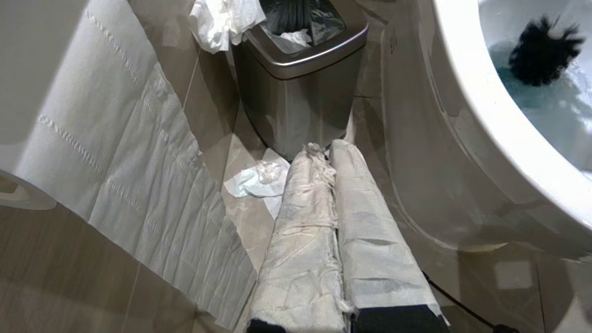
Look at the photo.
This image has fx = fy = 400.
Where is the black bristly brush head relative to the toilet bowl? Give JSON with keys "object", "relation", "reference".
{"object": "black brush head", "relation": "in", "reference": "toilet bowl"}
Tell me the distance between the camera and the paper roll located at (21,75).
15.0 cm
Is the surface at (182,16) less than 30 cm out from the lens? (Y/N)
N
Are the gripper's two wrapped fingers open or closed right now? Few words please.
Closed, or nearly so
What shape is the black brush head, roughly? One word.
Round
Compare the depth of the surface at (333,122) and the surface at (581,21). Which is farther?
the surface at (333,122)
I'd like the distance from the camera to the surface at (216,248).
43.0 cm
